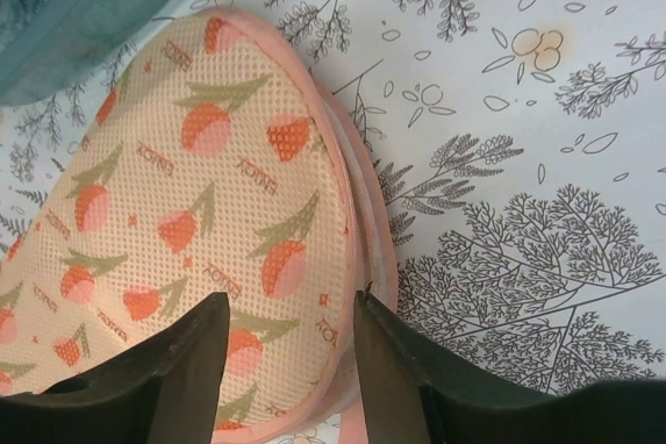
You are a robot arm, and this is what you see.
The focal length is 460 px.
Moving the bag at <220, 173> the greatest distance sideways to touch a side border, which border, right or left, would it touch? Format: JSON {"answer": "right"}
To move the floral table cover at <499, 84> away from the middle of the image, do I slide it left or right? Format: JSON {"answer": "right"}
